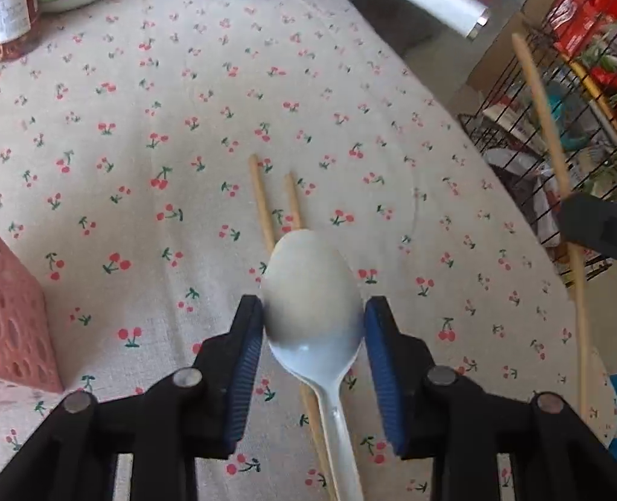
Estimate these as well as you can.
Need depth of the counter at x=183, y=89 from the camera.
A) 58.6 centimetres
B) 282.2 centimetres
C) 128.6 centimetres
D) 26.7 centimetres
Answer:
D)
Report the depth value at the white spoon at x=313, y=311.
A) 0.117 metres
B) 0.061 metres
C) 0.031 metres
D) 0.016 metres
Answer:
A)
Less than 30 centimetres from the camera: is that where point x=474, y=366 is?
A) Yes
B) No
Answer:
A)
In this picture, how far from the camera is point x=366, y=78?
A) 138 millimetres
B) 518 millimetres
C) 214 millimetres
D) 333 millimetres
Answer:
D)
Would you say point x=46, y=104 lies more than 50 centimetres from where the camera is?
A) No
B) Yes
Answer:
A)
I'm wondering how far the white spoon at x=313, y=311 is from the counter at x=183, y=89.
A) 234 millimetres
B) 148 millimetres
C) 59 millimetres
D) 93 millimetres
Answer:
A)
